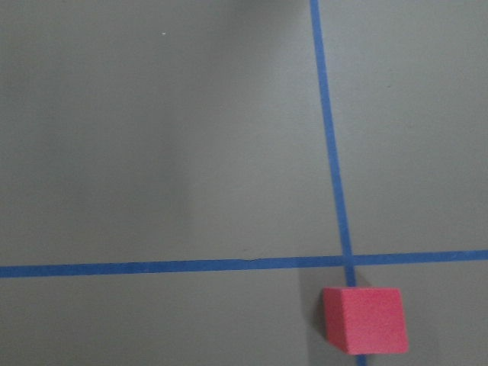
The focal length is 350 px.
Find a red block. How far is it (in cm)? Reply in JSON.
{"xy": [364, 318], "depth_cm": 28.0}
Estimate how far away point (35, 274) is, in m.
0.316
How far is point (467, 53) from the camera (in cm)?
40.6
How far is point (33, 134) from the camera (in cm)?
34.5
